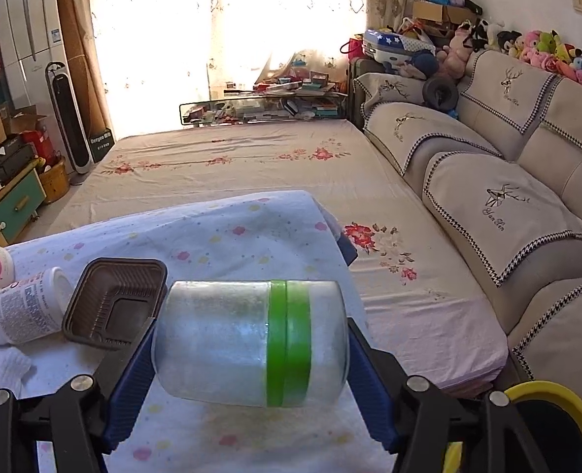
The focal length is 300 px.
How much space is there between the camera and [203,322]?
10.4cm

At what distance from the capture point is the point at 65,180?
1731 millimetres

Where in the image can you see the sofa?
(548,201)

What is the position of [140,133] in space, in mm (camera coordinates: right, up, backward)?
(-1252, 899, -2246)

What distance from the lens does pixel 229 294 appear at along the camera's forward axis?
114 mm

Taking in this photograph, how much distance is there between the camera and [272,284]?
0.122 meters

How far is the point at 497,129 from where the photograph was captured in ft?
4.277

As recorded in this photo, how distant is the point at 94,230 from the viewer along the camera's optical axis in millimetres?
234

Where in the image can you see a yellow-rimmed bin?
(567, 457)

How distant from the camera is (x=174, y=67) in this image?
6.925ft

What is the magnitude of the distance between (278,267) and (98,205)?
140.7 centimetres

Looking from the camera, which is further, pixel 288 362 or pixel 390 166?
pixel 390 166

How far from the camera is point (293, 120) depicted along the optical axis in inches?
85.18

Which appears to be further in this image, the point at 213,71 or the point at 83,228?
the point at 213,71

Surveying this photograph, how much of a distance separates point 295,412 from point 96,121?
2.744 m

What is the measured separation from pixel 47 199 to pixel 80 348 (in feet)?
6.992

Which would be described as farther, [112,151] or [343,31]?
[343,31]

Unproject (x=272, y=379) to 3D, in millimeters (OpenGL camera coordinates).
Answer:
(-5, -49, -97)

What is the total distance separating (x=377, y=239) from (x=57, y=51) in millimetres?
2489

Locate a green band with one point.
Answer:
(293, 343)
